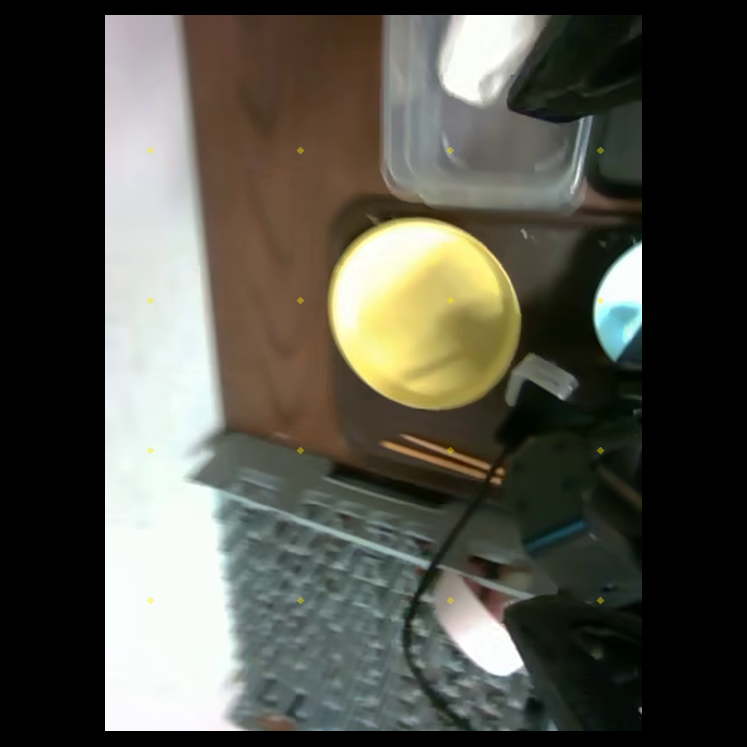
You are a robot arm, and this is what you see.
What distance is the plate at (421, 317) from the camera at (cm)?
48 centimetres
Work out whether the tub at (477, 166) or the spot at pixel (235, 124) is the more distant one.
the spot at pixel (235, 124)
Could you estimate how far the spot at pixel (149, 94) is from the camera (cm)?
45 centimetres
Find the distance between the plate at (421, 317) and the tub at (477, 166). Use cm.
15 centimetres
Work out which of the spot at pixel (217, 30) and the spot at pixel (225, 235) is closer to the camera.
the spot at pixel (217, 30)
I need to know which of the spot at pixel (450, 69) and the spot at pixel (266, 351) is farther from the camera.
the spot at pixel (266, 351)
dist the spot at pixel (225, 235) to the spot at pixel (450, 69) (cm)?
29 centimetres
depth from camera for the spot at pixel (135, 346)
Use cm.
50 centimetres
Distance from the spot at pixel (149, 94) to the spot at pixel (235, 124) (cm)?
8 centimetres
